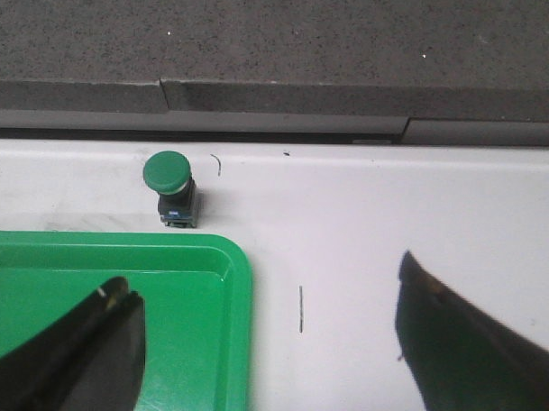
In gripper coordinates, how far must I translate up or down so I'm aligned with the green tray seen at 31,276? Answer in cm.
down 13.9cm
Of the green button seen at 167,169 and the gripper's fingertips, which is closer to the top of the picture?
the green button seen at 167,169
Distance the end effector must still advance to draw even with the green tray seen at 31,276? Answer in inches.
9.2in
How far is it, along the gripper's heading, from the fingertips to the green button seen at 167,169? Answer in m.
0.235m
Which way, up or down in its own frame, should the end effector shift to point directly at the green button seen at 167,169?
down
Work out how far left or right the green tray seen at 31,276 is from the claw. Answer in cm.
left 20.0cm
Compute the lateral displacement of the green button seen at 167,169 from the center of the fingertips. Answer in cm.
left 7.7cm
